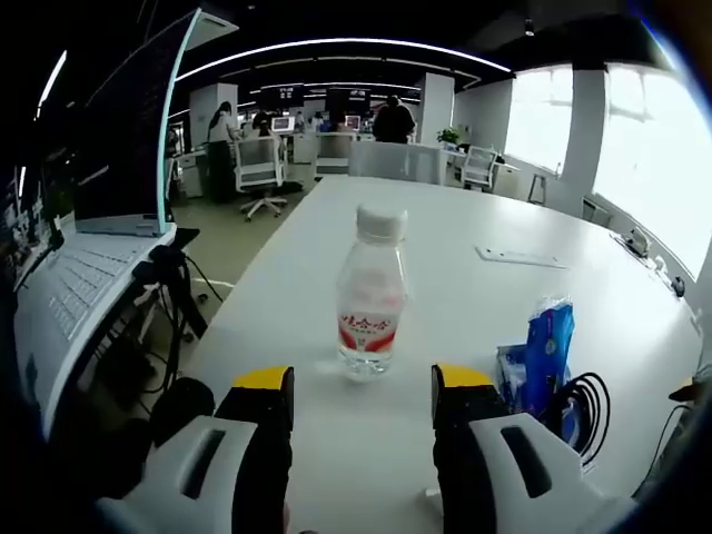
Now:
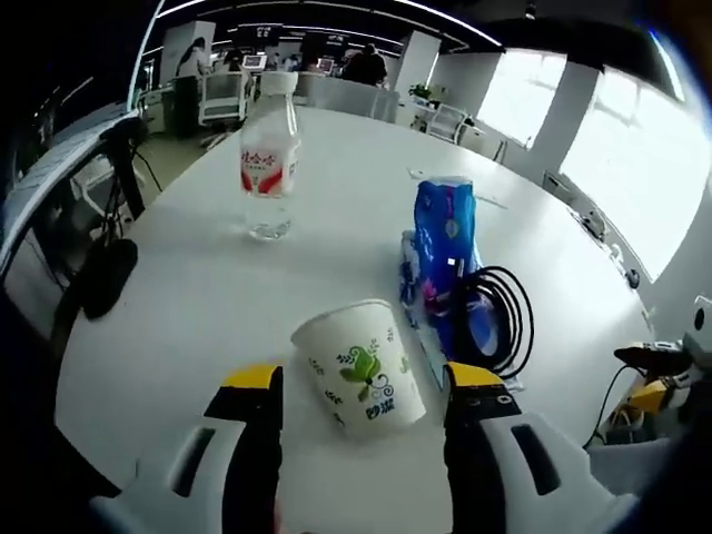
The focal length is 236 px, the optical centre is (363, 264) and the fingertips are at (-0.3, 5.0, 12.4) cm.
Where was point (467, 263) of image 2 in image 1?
[561, 376]
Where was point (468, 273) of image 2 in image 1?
[562, 386]
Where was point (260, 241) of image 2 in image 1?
[361, 382]
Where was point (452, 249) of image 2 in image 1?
[549, 366]
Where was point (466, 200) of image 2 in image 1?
[565, 320]
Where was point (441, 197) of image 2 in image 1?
[543, 322]
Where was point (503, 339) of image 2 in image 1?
[584, 427]
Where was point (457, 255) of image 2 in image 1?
[553, 371]
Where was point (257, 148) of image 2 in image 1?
[366, 313]
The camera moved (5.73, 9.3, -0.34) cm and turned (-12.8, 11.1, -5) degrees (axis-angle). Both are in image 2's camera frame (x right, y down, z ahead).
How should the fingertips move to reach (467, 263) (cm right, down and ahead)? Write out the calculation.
Match in image 1: (561, 376)
Lens distortion: too large to triangulate
Depth by eye ≈ 22.5 cm
Right of the camera ≈ 10.7 cm
Down from the camera ≈ -0.2 cm
Offset = (right, down, depth) - fingertips = (10.7, -0.2, 22.5) - (-0.3, 5.0, 12.4) = (11.0, -5.2, 10.1) cm
Would the fingertips close on that exact spot? no
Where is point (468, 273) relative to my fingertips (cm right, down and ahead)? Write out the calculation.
Match in image 1: (562, 386)
Lens distortion: too large to triangulate
Depth by eye ≈ 22.0 cm
Right of the camera ≈ 10.6 cm
Down from the camera ≈ 0.9 cm
Offset = (right, down, depth) - fingertips = (10.6, 0.9, 22.0) - (-0.3, 5.0, 12.4) = (10.9, -4.1, 9.6) cm
Would the fingertips close on that exact spot? no
